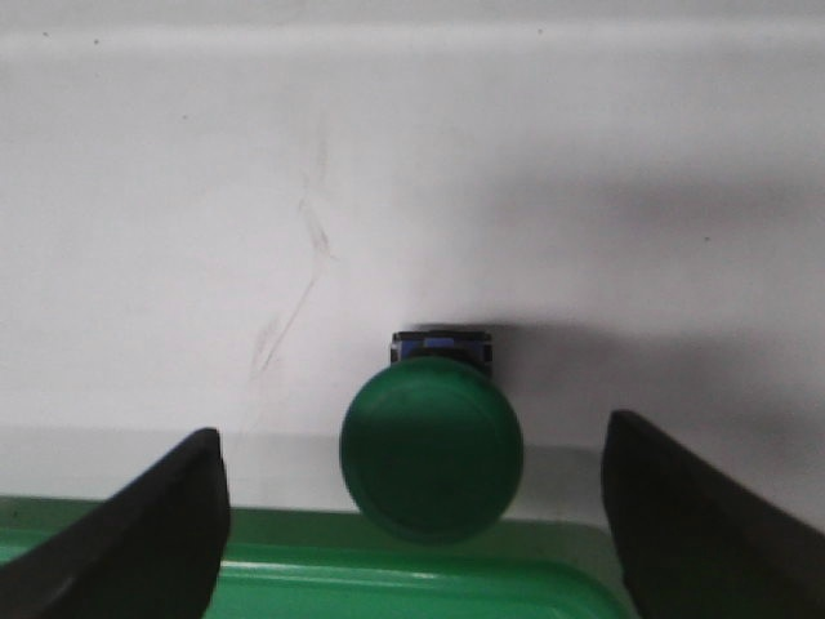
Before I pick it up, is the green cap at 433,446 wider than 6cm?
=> no
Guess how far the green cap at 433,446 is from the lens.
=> 13.2cm
